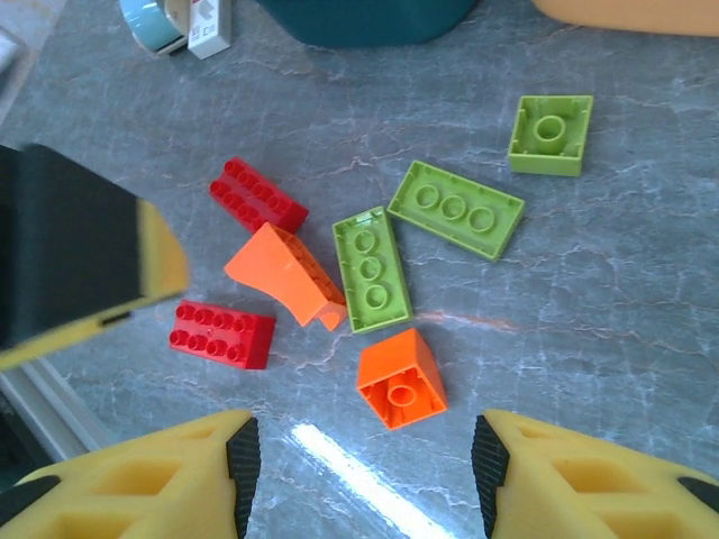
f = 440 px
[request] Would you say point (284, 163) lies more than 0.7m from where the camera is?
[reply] No
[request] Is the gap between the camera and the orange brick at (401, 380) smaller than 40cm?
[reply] Yes
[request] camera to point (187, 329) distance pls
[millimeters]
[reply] Approximately 270mm.
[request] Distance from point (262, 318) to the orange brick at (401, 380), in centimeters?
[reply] Looks like 9.6cm.
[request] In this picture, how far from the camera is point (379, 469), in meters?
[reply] 0.222m, roughly.
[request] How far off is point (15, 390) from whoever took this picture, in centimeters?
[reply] About 36.1cm from the camera.
